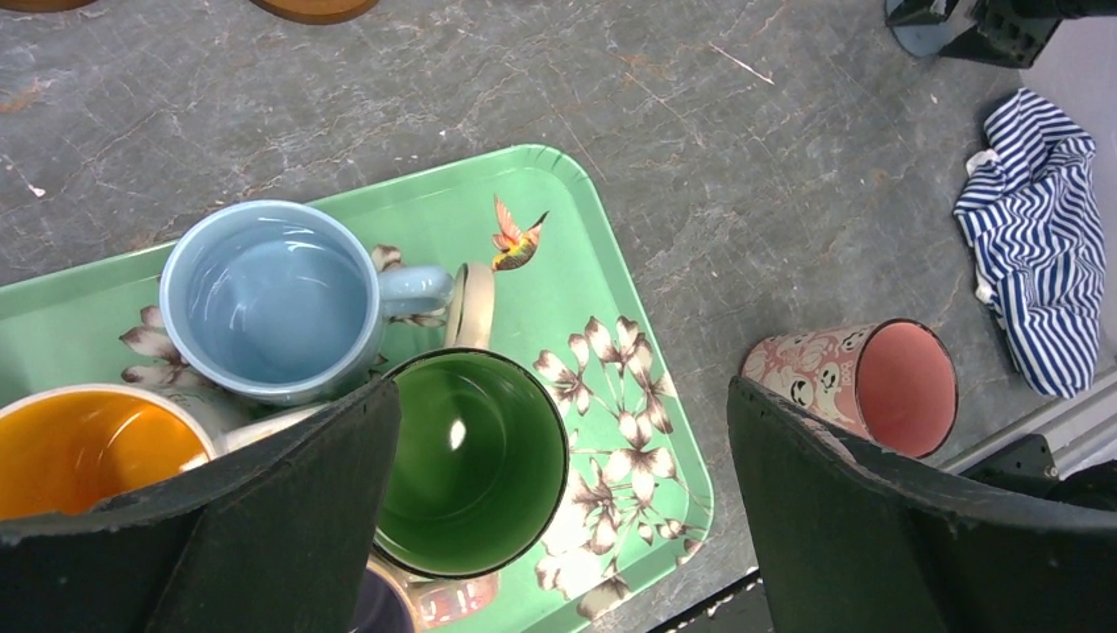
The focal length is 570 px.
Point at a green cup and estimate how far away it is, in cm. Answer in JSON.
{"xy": [482, 454], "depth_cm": 33.4}
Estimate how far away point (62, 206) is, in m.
0.308
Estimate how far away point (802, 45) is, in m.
0.512
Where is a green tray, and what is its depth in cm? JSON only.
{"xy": [630, 526], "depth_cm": 39.5}
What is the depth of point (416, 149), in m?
0.380
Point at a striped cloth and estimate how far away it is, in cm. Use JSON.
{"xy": [1025, 211], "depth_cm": 55.0}
